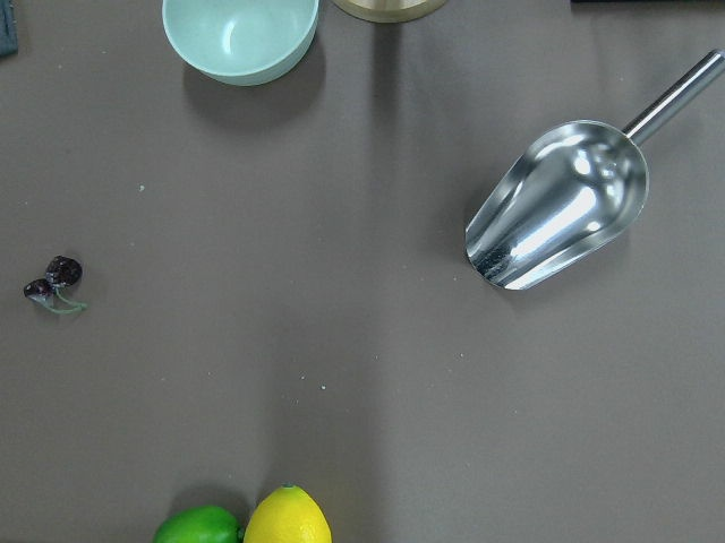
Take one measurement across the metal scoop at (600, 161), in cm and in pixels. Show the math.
Actual size ≈ 8.9 cm
Edges: (576, 121), (635, 217)
Size in the image = sqrt((635 - 576)^2 + (217 - 121)^2) = 113 px
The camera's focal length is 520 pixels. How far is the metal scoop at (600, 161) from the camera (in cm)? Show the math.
Depth = focal length * actual size / size in the image = 520 * 8.9 / 113 = 41.0 cm
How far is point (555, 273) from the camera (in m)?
0.423
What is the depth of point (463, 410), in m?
0.430
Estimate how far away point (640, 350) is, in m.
0.423
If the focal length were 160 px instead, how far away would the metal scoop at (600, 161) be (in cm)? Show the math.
Depth = focal length * actual size / size in the image = 160 * 8.9 / 113 = 12.6 cm
